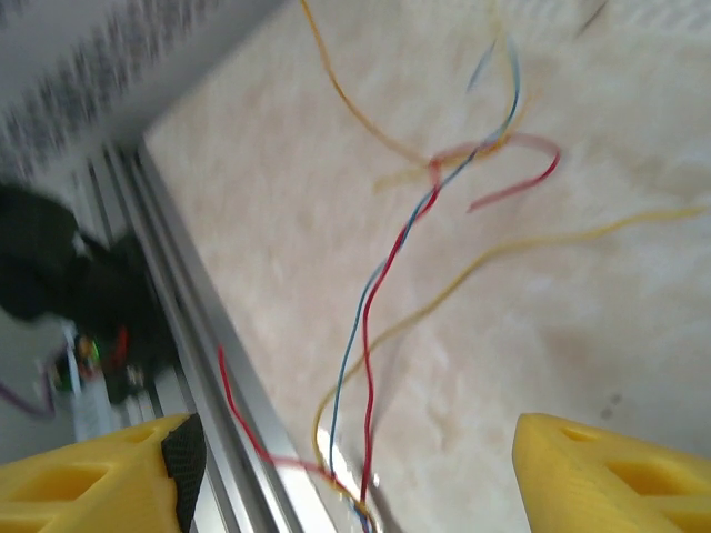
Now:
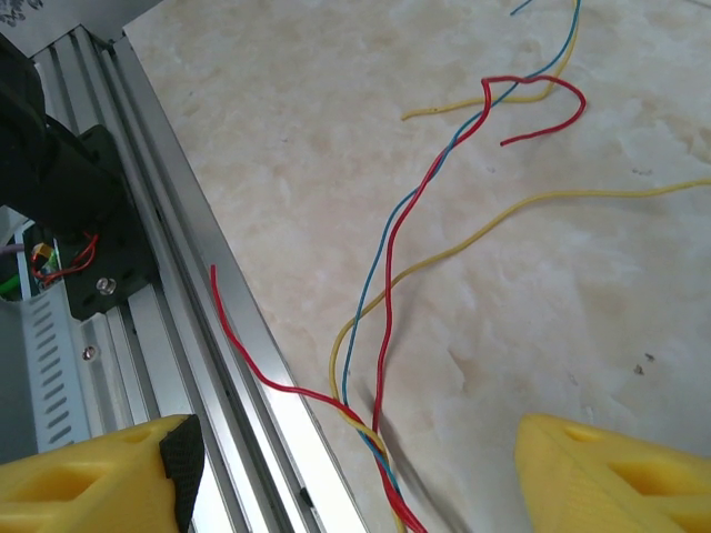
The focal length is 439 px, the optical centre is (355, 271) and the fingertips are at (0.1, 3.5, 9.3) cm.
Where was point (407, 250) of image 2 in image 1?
[384, 314]
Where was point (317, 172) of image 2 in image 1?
[303, 249]
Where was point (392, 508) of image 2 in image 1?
out of view
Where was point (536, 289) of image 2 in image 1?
[502, 340]
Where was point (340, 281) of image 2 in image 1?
[328, 350]
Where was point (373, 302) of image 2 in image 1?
[354, 368]
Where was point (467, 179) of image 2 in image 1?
[434, 240]
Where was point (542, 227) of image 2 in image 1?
[504, 278]
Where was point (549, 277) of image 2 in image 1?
[514, 326]
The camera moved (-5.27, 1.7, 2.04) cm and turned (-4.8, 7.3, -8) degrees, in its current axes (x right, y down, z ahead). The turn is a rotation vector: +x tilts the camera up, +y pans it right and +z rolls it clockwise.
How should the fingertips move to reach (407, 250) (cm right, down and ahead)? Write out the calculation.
Match in image 1: (384, 314)
Lens distortion: small
Corrected for the turn = (384, 314) rotated by (4.8, -7.3, 8) degrees = (324, 277)
Disparity in x = 324 - 407 = -83 px
Pixels from centre = 324 - 355 = -31 px
Depth = (focal length * move right - pixels from centre * move ahead) / disparity = (439 * (-5.27) - (-31) * 2.04) / (-83) = (-2313.53 - (-63.24)) / (-83) = -2250.29 / (-83) = 27.1 cm
Right of the camera = (x - centre x) * depth / focal length = (407 - 355) * 27.1 / 439 = 3.2 cm
Down from the camera = (y - centre y) * depth / focal length = (250 - 271) * 27.1 / 439 = -1.3 cm
From the fingertips = (right, down, depth) - fingertips = (3.2, -1.3, 27.1) - (0.1, 3.5, 9.3) = (3.1, -4.8, 17.8) cm
Between the fingers? no
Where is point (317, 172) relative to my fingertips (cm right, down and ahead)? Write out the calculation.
Match in image 1: (303, 249)
Lens distortion: small
Corrected for the turn = (303, 249) rotated by (4.8, -7.3, 8) degrees = (251, 200)
Disparity in x = 251 - 317 = -66 px
Pixels from centre = 251 - 355 = -104 px
Depth = (focal length * move right - pixels from centre * move ahead) / disparity = (439 * (-5.27) - (-104) * 2.04) / (-66) = (-2313.53 - (-212.16)) / (-66) = -2101.37 / (-66) = 31.8 cm
Right of the camera = (x - centre x) * depth / focal length = (317 - 355) * 31.8 / 439 = -2.8 cm
Down from the camera = (y - centre y) * depth / focal length = (172 - 271) * 31.8 / 439 = -7.2 cm
From the fingertips = (right, down, depth) - fingertips = (-2.8, -7.2, 31.8) - (0.1, 3.5, 9.3) = (-2.9, -10.7, 22.5) cm
Between the fingers? no
